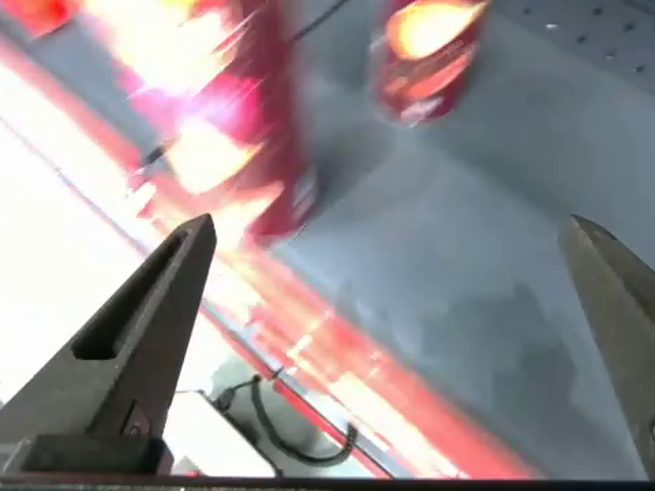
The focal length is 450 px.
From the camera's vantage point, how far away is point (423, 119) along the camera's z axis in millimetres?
331

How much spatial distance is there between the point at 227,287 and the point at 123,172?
0.409 ft

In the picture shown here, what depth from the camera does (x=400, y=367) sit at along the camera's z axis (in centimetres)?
26.1

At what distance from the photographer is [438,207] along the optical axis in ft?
1.000

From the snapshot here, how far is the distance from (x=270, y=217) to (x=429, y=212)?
0.357 feet

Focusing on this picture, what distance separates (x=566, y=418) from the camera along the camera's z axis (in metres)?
0.246

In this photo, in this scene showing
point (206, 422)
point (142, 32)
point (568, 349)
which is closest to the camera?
point (142, 32)

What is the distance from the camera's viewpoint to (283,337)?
27.5 cm

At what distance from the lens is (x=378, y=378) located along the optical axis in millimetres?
259

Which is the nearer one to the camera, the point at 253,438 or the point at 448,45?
the point at 448,45

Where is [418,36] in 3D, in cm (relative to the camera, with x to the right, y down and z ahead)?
(5.3, -12.3, 26.4)

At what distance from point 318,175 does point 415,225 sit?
0.252ft

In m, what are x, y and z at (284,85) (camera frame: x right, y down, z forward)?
(-0.017, -0.065, 0.186)

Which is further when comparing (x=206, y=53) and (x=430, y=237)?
(x=430, y=237)

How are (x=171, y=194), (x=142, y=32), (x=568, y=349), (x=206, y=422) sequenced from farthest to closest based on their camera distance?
(x=206, y=422) > (x=171, y=194) > (x=568, y=349) > (x=142, y=32)

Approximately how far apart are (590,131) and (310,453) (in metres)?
0.965

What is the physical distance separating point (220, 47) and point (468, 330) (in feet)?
0.668

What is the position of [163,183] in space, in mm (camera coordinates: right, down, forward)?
(-115, -43, 326)

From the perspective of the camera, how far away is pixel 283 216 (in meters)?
0.268

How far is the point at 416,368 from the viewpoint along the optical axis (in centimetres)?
26.0

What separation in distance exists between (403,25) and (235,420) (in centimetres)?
101.5

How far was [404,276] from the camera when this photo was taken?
0.284 meters
